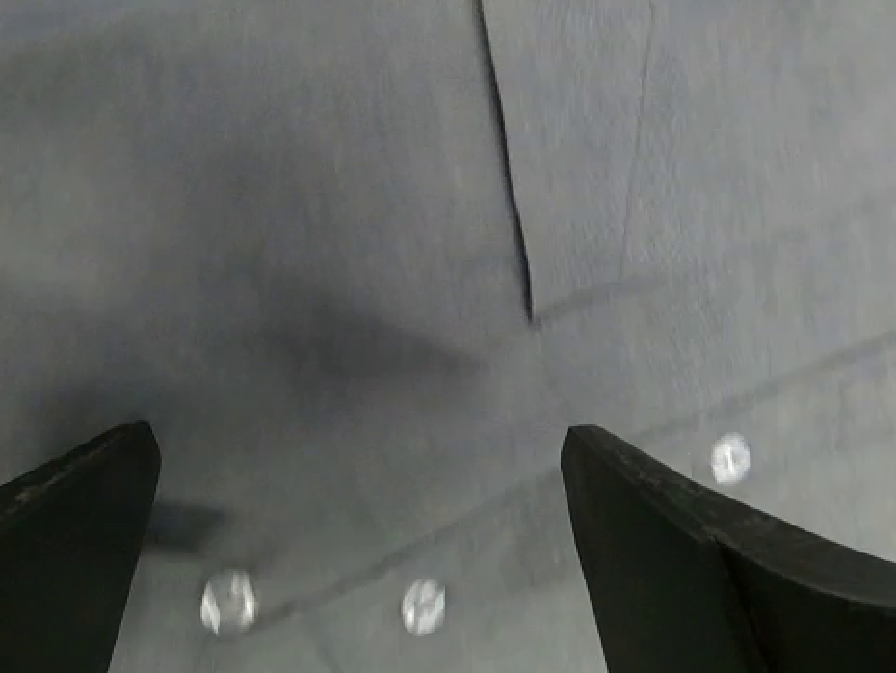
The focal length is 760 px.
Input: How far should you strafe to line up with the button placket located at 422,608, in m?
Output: Close to 0.015 meters right.
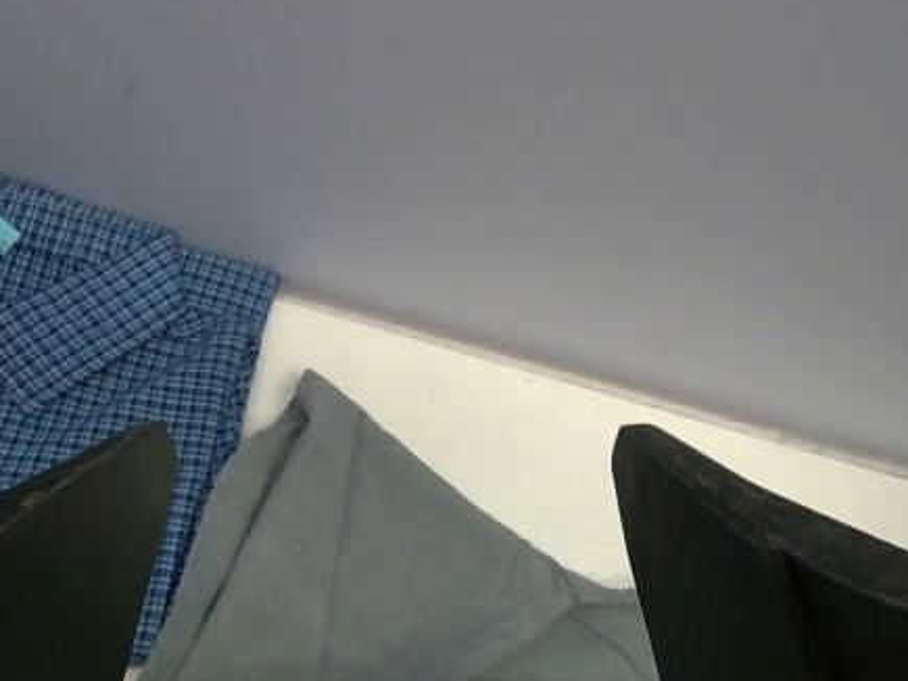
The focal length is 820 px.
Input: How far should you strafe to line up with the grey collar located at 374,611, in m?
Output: Close to 0.018 meters left.
